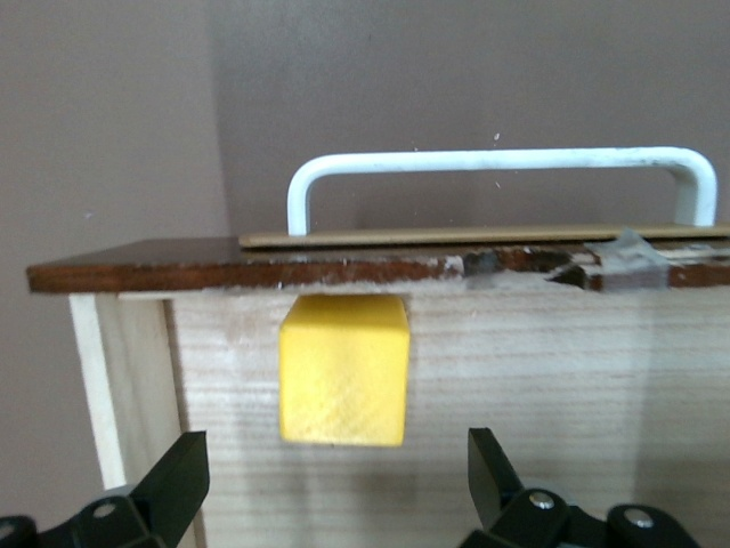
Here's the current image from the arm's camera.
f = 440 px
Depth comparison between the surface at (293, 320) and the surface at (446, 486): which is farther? Depth comparison of the surface at (293, 320) and the surface at (446, 486): the farther is the surface at (446, 486).
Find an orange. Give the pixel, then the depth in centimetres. I don't see any orange in this image.
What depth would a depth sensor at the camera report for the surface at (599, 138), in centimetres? The surface at (599, 138) sits 29.0 cm from the camera.
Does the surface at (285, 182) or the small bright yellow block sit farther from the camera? Checking the surface at (285, 182) against the small bright yellow block, the farther from the camera turns out to be the surface at (285, 182).
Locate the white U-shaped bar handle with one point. (503, 160)
